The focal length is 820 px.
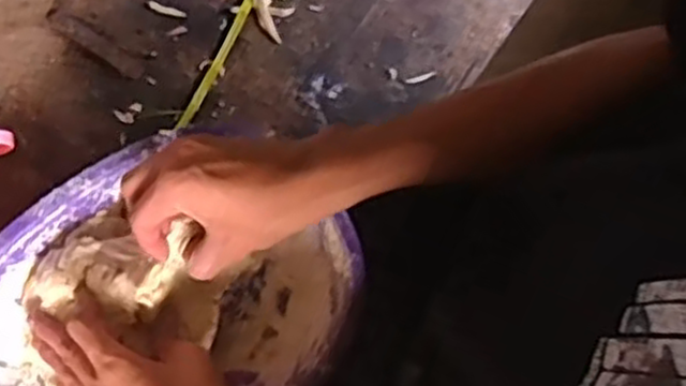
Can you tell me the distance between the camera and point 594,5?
69.31 inches

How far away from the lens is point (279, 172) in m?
0.482

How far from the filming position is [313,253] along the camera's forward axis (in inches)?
24.47

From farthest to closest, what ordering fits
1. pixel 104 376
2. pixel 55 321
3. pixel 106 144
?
pixel 106 144 > pixel 55 321 > pixel 104 376

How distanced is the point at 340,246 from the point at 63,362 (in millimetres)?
208

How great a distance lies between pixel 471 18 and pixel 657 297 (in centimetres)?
44.6

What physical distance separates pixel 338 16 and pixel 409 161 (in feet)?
0.875

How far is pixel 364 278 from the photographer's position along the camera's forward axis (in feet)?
1.831

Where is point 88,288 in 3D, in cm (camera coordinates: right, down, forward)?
(-18.1, 6.8, 56.8)

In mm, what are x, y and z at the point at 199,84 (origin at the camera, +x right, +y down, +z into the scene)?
(-120, -91, 671)

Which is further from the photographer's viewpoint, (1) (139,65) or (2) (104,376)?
(1) (139,65)

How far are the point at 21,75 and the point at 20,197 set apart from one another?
105mm

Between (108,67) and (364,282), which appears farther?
(108,67)

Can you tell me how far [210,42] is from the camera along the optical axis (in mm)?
678

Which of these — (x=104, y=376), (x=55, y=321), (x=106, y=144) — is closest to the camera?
(x=104, y=376)

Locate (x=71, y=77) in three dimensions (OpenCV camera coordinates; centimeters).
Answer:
(-22.7, -9.6, 65.9)

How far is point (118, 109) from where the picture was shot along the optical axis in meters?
0.660

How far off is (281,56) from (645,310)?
1.427 feet

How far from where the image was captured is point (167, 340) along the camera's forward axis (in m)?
0.578

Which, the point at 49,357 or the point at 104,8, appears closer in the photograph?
the point at 49,357

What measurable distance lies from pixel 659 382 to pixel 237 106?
0.446 m

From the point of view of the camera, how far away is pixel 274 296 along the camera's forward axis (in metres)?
0.625

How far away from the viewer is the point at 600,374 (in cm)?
33.0
